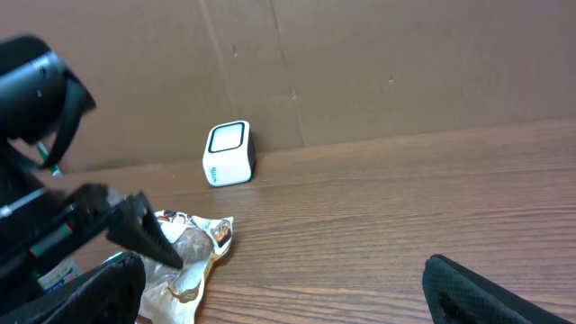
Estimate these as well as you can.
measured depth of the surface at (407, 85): 22 inches
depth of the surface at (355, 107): 23 inches
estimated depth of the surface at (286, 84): 24 inches
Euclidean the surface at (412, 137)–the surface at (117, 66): 27 inches
